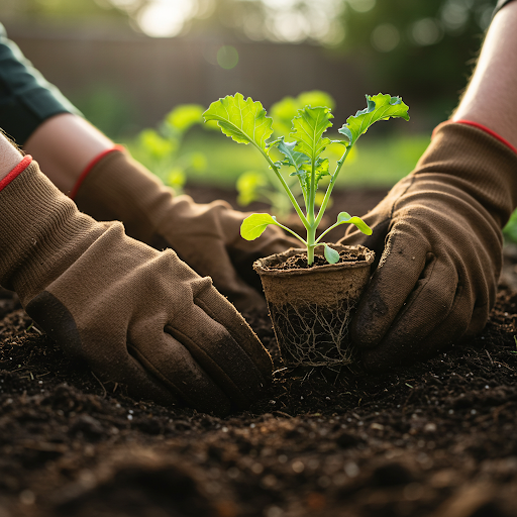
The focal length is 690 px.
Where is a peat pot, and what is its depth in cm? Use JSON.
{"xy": [314, 303], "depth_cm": 46.6}
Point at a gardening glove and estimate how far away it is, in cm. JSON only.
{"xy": [181, 226], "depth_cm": 61.1}
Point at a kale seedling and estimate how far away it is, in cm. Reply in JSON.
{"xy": [302, 156], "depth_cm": 47.1}
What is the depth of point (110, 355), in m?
0.44
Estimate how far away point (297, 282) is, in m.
0.46
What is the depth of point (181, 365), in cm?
44.4
